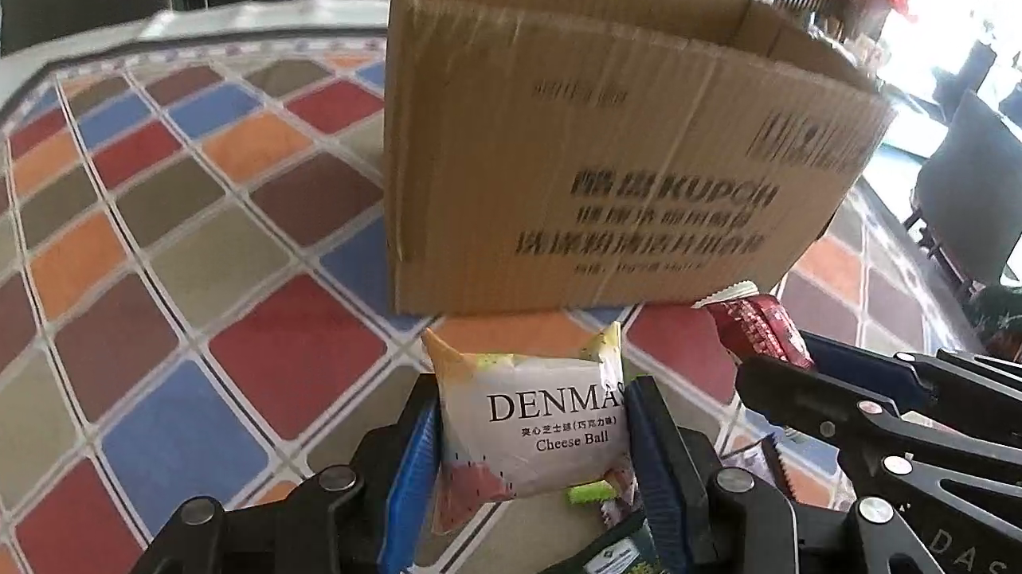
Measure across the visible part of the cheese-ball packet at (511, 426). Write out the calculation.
Real size ≈ 4.2 cm
Edge pixels: (442, 431), (625, 420)
Apparent size = √((625 - 442)² + (431 - 420)²) = 183 px
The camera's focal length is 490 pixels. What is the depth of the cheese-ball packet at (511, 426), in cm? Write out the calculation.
Distance = focal length × real size / apparent size = 490 × 4.2 / 183 = 11.2 cm
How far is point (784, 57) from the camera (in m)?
0.260
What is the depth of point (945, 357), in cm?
13.8
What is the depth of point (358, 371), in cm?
20.7
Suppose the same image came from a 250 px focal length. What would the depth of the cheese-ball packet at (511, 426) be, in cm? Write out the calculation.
Distance = focal length × real size / apparent size = 250 × 4.2 / 183 = 5.7 cm
